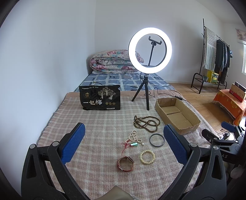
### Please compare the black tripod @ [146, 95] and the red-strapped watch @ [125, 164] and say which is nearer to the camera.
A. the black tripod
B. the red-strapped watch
B

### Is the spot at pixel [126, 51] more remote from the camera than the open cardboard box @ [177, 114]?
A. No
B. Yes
B

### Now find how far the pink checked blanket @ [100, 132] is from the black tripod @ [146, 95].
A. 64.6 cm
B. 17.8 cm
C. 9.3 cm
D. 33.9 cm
D

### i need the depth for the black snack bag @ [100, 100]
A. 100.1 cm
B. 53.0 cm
B

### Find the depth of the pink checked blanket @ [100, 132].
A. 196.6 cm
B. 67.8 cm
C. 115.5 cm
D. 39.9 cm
D

